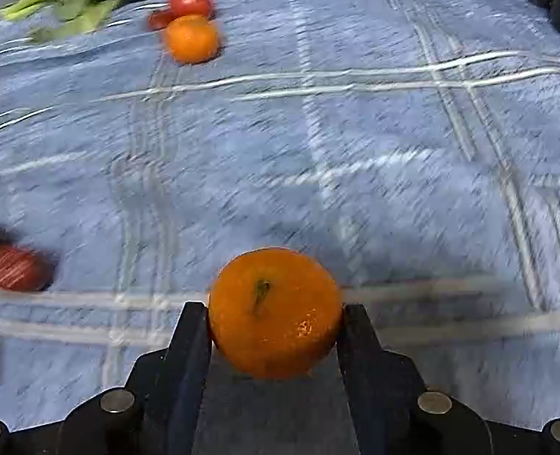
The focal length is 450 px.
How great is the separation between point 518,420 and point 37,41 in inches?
16.45

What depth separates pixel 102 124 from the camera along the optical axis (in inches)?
8.76

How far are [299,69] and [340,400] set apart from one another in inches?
7.07

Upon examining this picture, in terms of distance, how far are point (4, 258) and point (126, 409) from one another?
0.117m

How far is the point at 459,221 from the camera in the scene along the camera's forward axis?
0.504 feet

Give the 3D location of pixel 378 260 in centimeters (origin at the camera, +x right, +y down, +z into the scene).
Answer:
(3.4, 1.1, 15.2)

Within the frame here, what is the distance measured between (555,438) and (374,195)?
114 mm

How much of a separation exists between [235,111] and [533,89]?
6.14 inches

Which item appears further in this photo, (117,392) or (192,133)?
(192,133)

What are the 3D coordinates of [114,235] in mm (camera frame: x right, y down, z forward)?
(-69, 4, 181)

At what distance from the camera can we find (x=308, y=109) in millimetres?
206

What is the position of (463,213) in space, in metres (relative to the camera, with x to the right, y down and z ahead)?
(0.067, -0.005, 0.154)

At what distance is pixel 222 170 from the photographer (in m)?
0.189

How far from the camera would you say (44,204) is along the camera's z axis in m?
0.194

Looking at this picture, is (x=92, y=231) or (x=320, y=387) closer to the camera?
(x=320, y=387)

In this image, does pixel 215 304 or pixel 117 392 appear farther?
pixel 215 304

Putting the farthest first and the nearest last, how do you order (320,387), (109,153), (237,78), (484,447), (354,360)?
(237,78) > (109,153) > (320,387) > (354,360) > (484,447)

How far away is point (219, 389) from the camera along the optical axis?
0.137m

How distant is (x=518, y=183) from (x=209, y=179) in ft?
0.413

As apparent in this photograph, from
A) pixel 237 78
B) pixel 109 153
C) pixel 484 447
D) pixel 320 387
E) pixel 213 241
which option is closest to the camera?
pixel 484 447

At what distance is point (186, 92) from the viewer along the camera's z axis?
0.233 metres

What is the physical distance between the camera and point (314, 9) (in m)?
0.280

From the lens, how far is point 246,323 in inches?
4.32
